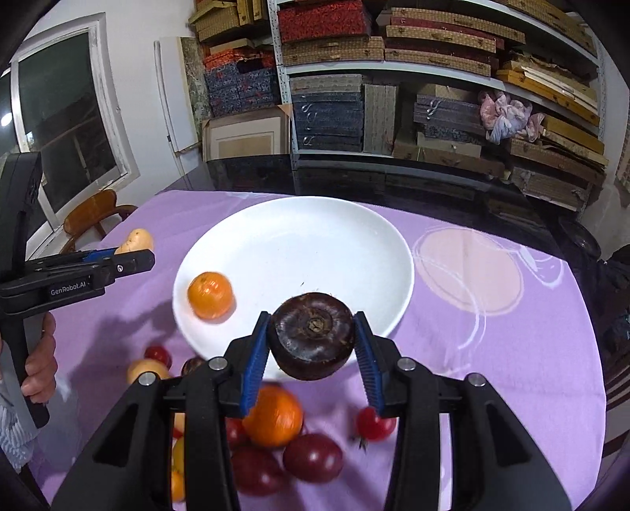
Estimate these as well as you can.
(1) How wide is the dark brown fruit at x=312, y=335, for grasping purposes?
Solution: 1.6 in
